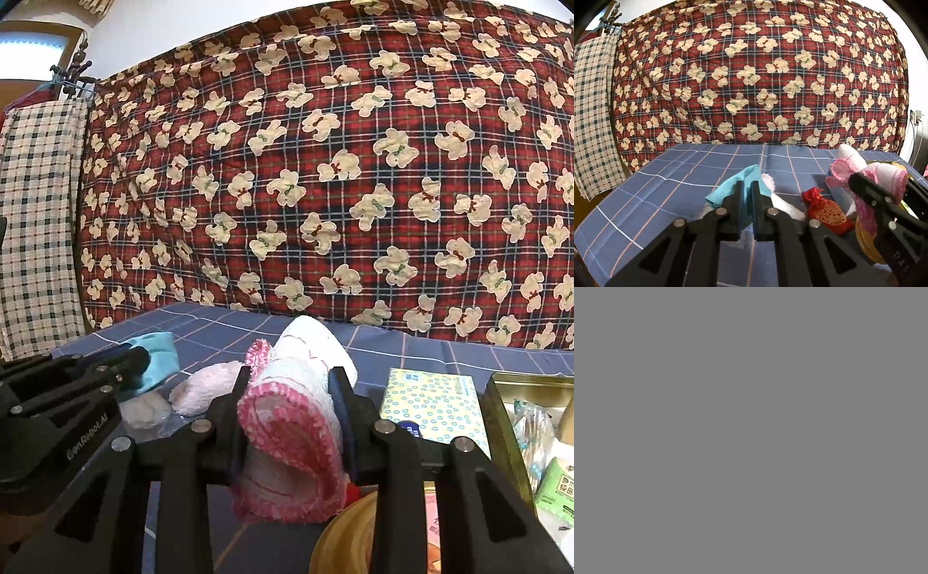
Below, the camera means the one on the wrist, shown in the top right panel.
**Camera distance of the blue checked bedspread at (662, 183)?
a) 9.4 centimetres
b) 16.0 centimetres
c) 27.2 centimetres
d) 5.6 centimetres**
c)

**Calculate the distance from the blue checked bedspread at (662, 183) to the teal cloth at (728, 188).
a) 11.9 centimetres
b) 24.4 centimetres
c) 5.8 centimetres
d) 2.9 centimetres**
b)

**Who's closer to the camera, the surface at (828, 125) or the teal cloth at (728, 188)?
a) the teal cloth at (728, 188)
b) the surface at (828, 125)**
a)

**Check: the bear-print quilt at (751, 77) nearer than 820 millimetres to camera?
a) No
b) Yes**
b)

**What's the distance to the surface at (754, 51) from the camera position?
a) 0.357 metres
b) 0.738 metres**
a)

